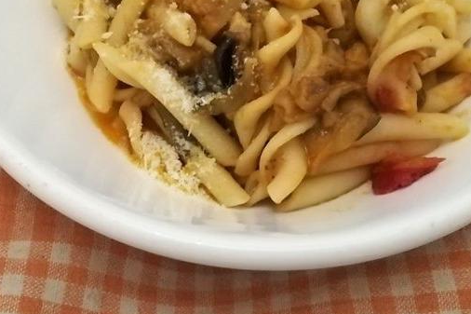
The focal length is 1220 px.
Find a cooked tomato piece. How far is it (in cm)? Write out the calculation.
Location: (401, 173)
Edge pixels: (372, 183), (443, 158)
Apparent size = sqrt((443 - 372)**2 + (183 - 158)**2) = 75 px
Actual size ~ 2.4 cm
Depth = focal length * actual size / apparent size = 1220 * 2.4 / 75 = 39.0 cm
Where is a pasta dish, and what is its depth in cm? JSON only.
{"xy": [269, 26], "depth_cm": 41.0}
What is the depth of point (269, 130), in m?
0.403
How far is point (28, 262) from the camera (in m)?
0.396
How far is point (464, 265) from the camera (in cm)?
39.5
